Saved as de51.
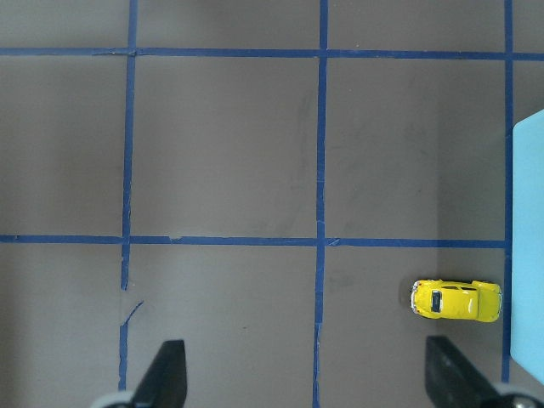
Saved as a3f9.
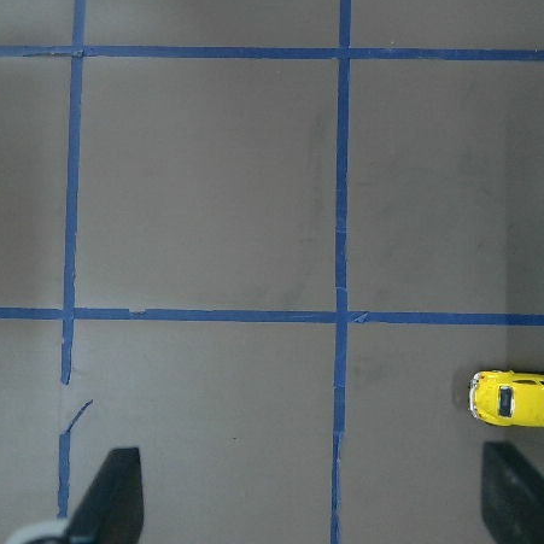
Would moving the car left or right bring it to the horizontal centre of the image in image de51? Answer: left
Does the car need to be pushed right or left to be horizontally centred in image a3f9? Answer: left
